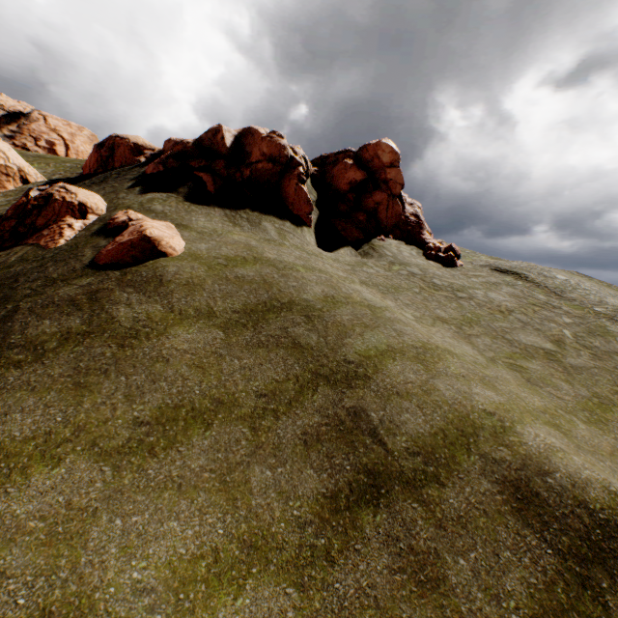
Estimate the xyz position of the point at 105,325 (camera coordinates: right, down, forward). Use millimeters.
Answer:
(-6110, 508, 9289)

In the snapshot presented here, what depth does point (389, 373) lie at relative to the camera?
9812 mm

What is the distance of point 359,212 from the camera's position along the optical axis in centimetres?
2602

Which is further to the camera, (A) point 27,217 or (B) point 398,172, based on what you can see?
(B) point 398,172

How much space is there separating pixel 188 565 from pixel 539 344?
17.9 metres

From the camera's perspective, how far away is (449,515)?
6777 millimetres

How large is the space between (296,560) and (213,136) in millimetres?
22749

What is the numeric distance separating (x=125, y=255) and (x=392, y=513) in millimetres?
11970

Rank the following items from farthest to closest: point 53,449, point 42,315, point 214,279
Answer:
point 214,279 > point 42,315 > point 53,449

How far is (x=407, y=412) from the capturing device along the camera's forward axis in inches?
342

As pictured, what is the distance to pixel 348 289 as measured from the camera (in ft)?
47.0

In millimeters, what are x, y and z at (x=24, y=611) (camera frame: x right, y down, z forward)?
(-4285, 4562, 4656)

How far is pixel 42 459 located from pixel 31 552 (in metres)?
1.77

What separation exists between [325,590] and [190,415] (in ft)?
15.4

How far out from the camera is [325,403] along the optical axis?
8.84 meters

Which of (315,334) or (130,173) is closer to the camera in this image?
(315,334)

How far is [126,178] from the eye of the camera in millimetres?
21078

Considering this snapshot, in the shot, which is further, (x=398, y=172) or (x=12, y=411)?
(x=398, y=172)

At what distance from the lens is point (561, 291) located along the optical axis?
37.9 m

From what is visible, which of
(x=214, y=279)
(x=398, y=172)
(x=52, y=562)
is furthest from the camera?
(x=398, y=172)

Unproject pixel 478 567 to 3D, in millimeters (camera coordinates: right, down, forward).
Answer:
(3355, 5114, 6117)

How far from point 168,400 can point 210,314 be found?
11.2ft

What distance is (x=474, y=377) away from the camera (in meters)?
11.0
